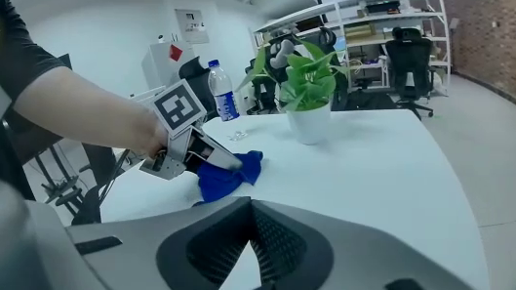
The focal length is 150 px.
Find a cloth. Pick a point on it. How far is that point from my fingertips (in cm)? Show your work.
Where the fingertips would meet: pixel (245, 195), depth ~ 10.7 cm
Cloth: pixel (218, 183), depth ~ 24.4 cm
Forward = object depth - fingertip depth = 24.4 - 10.7 = 13.7 cm
Right of the fingertips ~ -5.7 cm
Down from the fingertips ~ 4.7 cm
Total distance = sqrt(forward**2 + right**2 + down**2) = sqrt(13.7**2 + (-5.7)**2 + 4.7**2) = 15.6 cm
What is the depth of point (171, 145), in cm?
20.1
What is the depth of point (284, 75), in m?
1.538
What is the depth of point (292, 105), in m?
0.232
